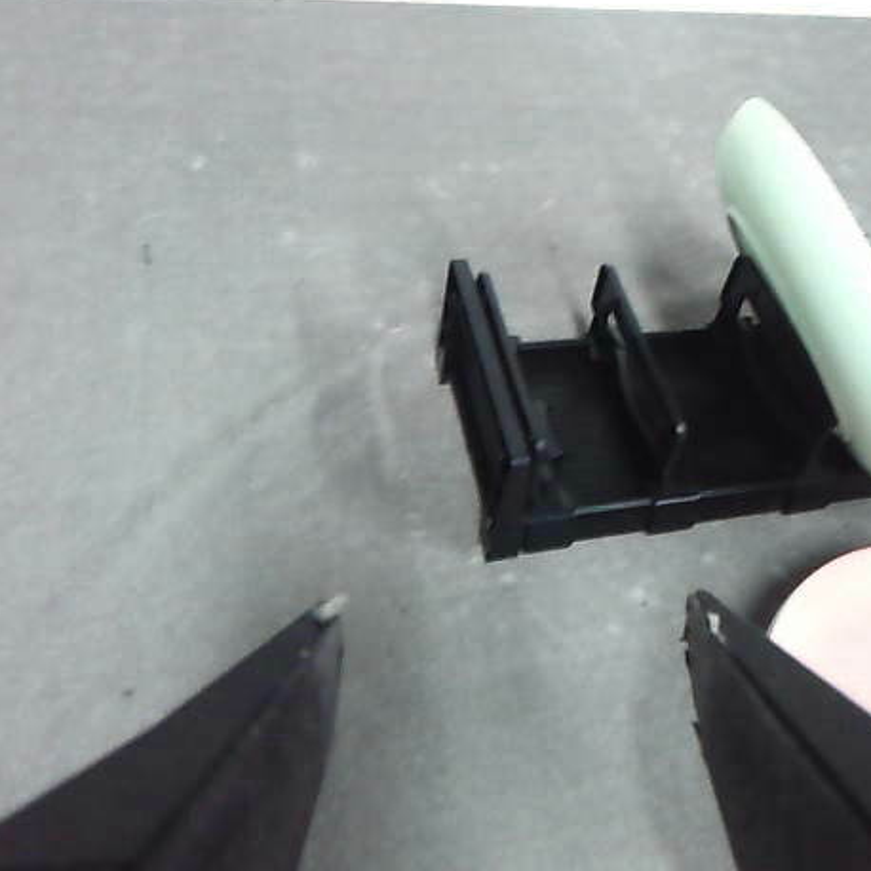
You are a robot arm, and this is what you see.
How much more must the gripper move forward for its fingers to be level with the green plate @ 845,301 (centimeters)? Around 21.4 centimeters to go.
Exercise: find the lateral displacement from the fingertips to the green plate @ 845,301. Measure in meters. 0.122 meters to the right.
